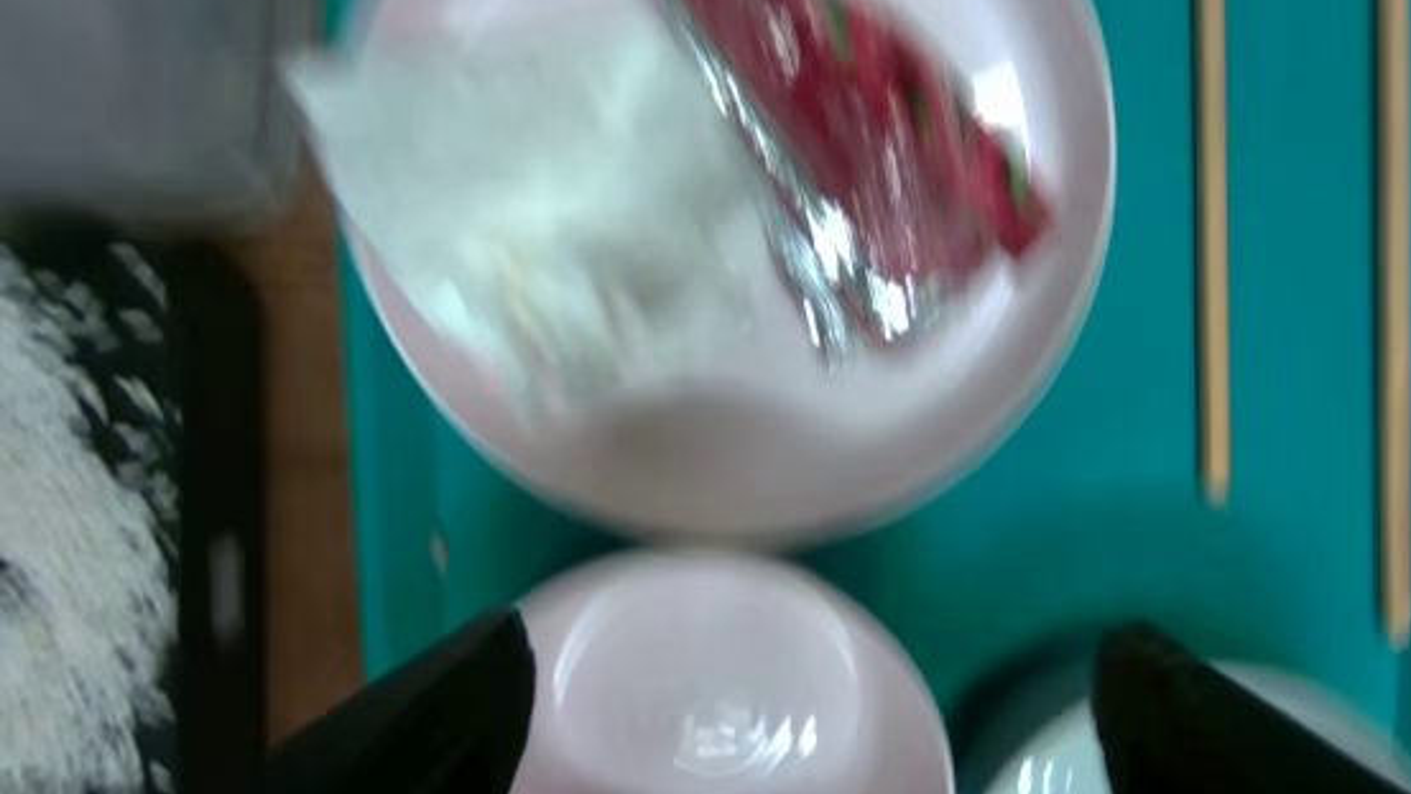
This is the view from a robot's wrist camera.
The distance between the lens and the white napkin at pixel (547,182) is 20.4 cm.
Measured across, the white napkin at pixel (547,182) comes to 8.9 cm.
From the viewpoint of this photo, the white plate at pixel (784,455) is 21.9 cm away.
